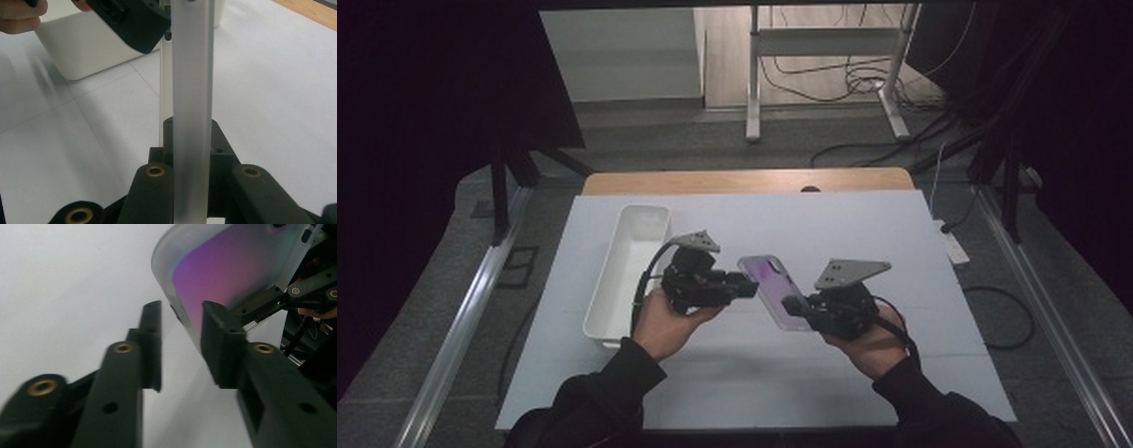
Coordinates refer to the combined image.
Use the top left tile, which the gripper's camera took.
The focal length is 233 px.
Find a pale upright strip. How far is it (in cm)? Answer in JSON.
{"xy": [192, 102], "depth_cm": 6.9}
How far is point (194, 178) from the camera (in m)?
0.076
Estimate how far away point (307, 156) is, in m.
0.239
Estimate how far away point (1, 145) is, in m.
0.266
